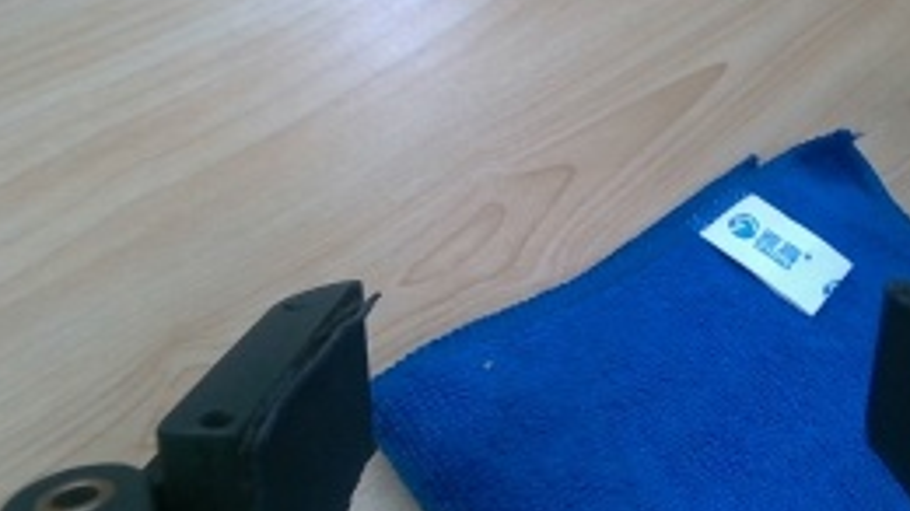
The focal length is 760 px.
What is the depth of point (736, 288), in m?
0.195
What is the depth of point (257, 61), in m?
0.231
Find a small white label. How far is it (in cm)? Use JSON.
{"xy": [757, 236], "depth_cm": 20.0}
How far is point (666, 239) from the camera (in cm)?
20.2
